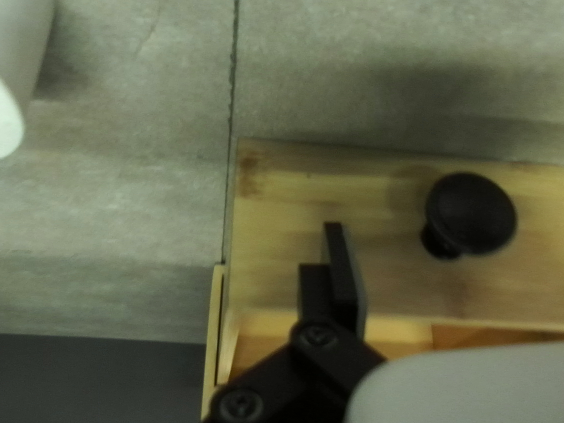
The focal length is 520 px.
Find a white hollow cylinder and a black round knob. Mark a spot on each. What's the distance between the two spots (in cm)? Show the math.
White hollow cylinder: pixel (6, 25), depth: about 11.2 cm
Black round knob: pixel (472, 213), depth: about 16.1 cm
Gap in the image plane: about 12.6 cm
Depth gap = 16.1 - 11.2 = 4.9 cm
Distance = sqrt(gap in the image plane^2 + depth gap^2) = sqrt(12.6^2 + 4.9^2) = 13.5 cm
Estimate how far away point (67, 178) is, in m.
0.237
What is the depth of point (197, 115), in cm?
18.6
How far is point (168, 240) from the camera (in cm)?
30.5
